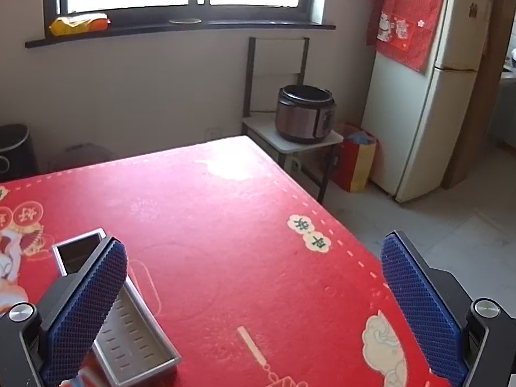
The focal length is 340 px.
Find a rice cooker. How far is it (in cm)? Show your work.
Position in the image: (306, 110)
Edges: (276, 110), (334, 118)
Size in pixels = √((334 - 276)² + (118 - 110)²) = 59 px
True size ≈ 26.8 cm
Distance from the camera = focal length × true size / size in pixels = 340 × 26.8 / 59 = 154.4 cm
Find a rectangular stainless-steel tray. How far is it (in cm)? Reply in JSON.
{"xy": [134, 351], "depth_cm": 39.4}
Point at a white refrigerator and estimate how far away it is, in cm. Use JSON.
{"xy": [415, 113], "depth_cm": 170.5}
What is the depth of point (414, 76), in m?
1.666
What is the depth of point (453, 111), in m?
1.737
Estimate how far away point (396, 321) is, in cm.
46.2
